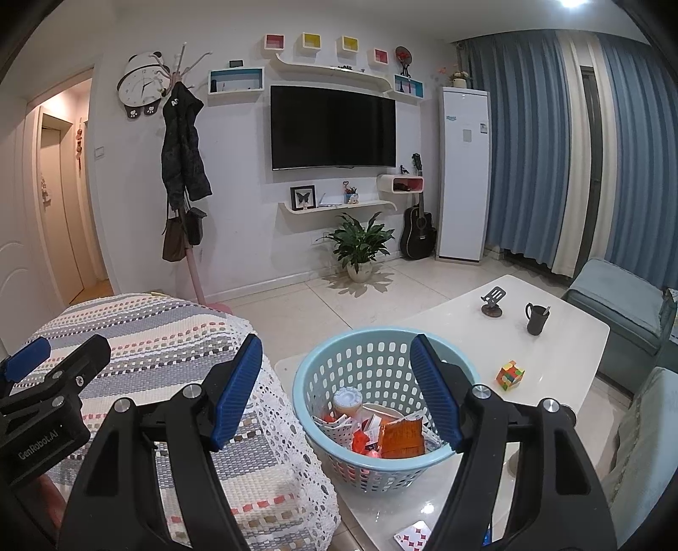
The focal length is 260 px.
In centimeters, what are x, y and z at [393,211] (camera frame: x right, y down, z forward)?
(50.4, -58.3, 230.0)

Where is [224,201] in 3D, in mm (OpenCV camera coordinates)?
(-772, -505, 1614)

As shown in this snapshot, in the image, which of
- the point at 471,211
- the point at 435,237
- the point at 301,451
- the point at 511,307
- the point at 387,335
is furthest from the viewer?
the point at 435,237

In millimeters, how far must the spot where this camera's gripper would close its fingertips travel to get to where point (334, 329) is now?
1435

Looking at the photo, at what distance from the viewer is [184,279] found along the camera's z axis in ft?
5.368

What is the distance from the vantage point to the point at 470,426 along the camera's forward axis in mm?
61

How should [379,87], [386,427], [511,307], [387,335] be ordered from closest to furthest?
[386,427]
[387,335]
[511,307]
[379,87]

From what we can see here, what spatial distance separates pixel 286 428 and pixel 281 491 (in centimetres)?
6.6

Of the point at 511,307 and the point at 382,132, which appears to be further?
the point at 382,132

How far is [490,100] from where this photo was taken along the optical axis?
1.683m

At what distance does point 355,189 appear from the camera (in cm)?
206.0

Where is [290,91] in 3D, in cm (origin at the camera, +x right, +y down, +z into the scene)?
(-33.1, -128.4, 146.8)

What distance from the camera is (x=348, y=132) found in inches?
70.51

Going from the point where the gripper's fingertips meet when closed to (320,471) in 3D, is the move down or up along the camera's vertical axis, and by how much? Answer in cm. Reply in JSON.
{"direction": "down", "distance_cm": 12.5}

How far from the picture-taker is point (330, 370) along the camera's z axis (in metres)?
0.418

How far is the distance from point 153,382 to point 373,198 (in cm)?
216.7

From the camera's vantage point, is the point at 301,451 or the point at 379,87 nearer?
the point at 301,451

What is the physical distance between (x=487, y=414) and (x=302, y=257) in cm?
202.5

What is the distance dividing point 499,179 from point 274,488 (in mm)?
2797

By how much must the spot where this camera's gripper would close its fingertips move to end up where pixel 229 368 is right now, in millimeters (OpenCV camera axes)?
(-41, -2, -42)

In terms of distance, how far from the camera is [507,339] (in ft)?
2.436

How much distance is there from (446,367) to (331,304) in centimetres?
171.7

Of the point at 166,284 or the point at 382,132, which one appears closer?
the point at 166,284

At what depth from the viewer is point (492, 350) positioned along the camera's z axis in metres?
0.707

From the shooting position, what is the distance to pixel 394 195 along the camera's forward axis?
2252 millimetres

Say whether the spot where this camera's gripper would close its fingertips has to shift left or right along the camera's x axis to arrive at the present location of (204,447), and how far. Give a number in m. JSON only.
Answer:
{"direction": "left", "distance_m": 0.038}

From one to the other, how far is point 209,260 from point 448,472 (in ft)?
5.972
